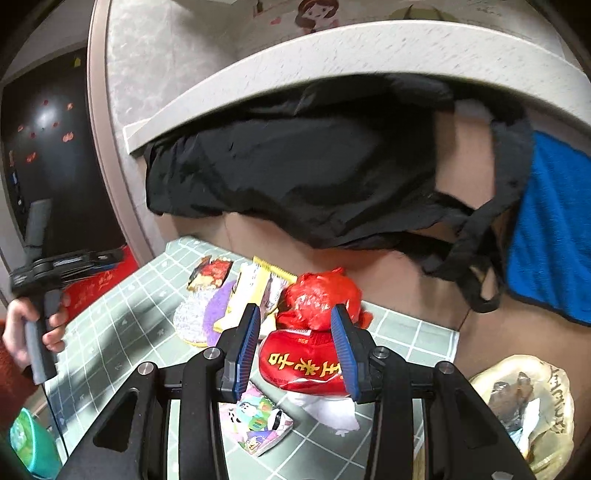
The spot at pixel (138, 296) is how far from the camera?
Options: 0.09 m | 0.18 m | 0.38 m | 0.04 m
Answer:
0.38 m
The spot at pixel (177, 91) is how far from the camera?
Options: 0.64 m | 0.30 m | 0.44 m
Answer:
0.64 m
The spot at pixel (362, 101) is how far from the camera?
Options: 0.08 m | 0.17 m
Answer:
0.17 m
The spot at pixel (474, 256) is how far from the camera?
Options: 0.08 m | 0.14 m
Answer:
0.14 m
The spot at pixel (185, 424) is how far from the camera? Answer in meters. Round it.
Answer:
0.04 m.
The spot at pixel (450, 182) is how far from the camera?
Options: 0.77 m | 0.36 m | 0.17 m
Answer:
0.17 m
